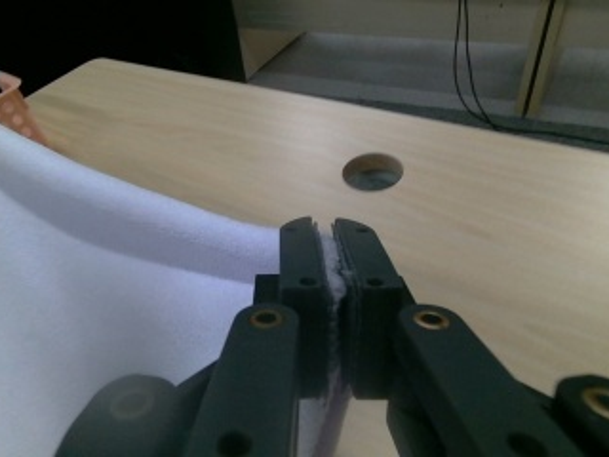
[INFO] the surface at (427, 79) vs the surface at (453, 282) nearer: The surface at (453, 282).
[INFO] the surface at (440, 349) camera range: 63 mm.
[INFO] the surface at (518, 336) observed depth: 230 mm.
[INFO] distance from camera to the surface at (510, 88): 1417 mm.
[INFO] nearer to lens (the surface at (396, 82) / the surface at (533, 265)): The surface at (533, 265).
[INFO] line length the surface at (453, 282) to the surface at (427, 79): 1515 mm.
